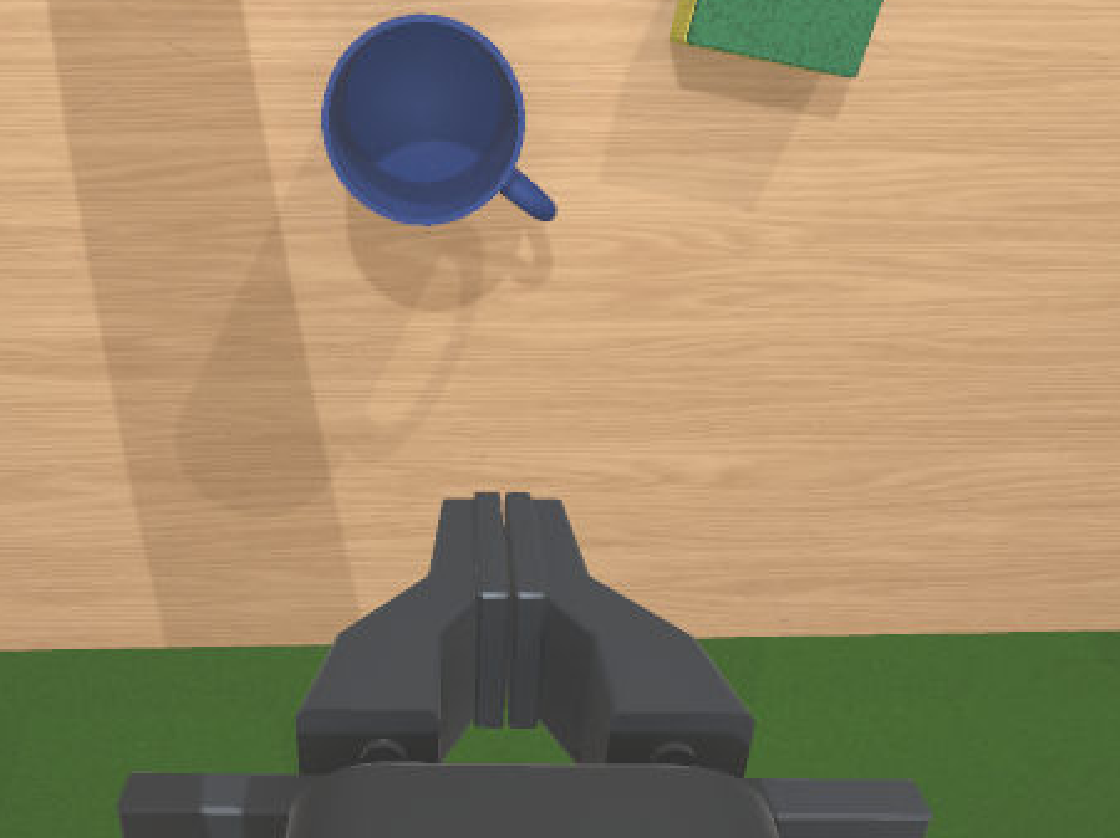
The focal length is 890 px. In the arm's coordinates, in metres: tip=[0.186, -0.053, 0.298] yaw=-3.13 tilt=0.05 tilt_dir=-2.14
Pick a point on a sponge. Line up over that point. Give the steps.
Sponge: at (785, 3)
Going straight down, the gripper lands at: (450, 194)
Offset right in the picture ≈ 0.157 m
Offset up in the picture ≈ 0.098 m
Picture right, in the arm's axes = (cos(yaw), sin(yaw)) = (cos(-3.13), sin(-3.13)) = (-1.000, -0.012)
Picture up, in the arm's axes = (-sin(yaw), cos(yaw)) = (0.012, -1.000)
Move = offset right × picture right + offset up × picture up = 0.157 × (-1.000, -0.012) + 0.098 × (0.012, -1.000) = (-0.156, -0.100) m
Goal = tip + move = (0.186, -0.053) + (-0.156, -0.100) = (0.030, -0.153) m
Distance to move = √((-0.156)² + (-0.100)²) = 0.185 m
Lined up before moving (within 0.02 m)? 0.185 ≥ 0.02, so no
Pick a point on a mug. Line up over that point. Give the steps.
Mug: at (426, 123)
Going straight down, the gripper lands at: (450, 194)
Offset right in the picture ≈ -0.014 m
Offset up in the picture ≈ 0.038 m
Picture right, in the arm's axes = (cos(yaw), sin(yaw)) = (cos(-3.13), sin(-3.13)) = (-1.000, -0.012)
Picture up, in the arm's axes = (-sin(yaw), cos(yaw)) = (0.012, -1.000)
Move = offset right × picture right + offset up × picture up = -0.014 × (-1.000, -0.012) + 0.038 × (0.012, -1.000) = (0.014, -0.038) m
Goal = tip + move = (0.186, -0.053) + (0.014, -0.038) = (0.200, -0.091) m
Distance to move = √(0.014² + (-0.038)²) = 0.040 m
Lined up before moving (within 0.02 m)? 0.040 ≥ 0.02, so no
